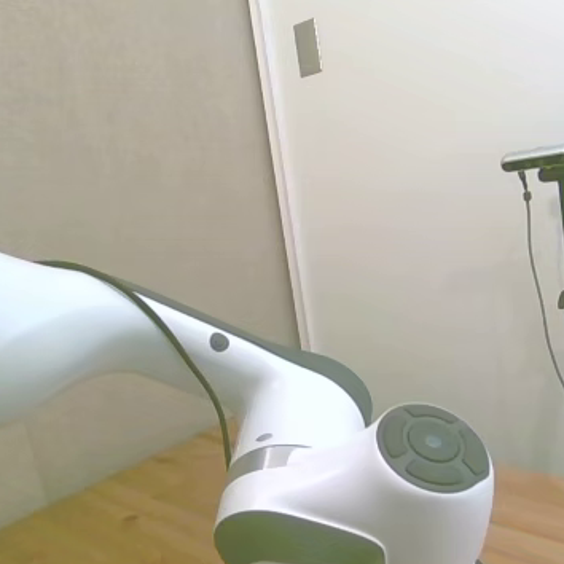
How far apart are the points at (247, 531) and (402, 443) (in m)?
0.108
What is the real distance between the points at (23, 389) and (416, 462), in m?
0.220
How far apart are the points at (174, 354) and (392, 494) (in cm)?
18.2
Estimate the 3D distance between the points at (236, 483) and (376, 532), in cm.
9.6
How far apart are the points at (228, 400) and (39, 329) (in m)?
0.169
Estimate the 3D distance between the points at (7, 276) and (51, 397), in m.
0.075
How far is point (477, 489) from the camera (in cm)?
36.8
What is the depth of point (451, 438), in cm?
37.9
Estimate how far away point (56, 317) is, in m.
0.347
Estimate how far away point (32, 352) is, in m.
0.331
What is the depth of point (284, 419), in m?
0.430
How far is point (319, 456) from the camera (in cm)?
39.0
